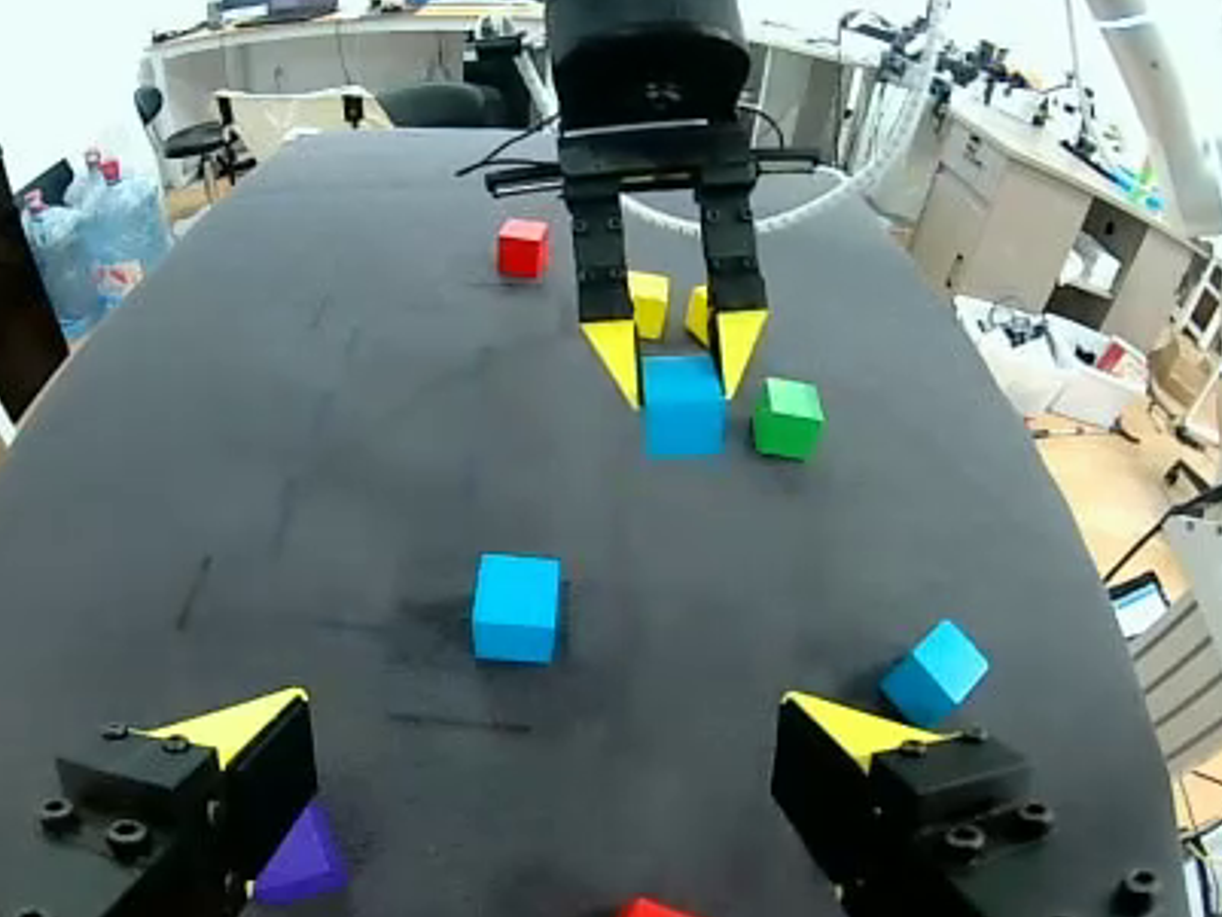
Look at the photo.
Comparing how far the green cube seen at x=793, y=409 and the blue cube seen at x=516, y=604 are from the camera, the nearer is the blue cube.
The width of the blue cube seen at x=516, y=604 is 3.1cm.
The distance from the blue cube seen at x=516, y=604 to the green cube seen at x=793, y=409 is 18.2cm.
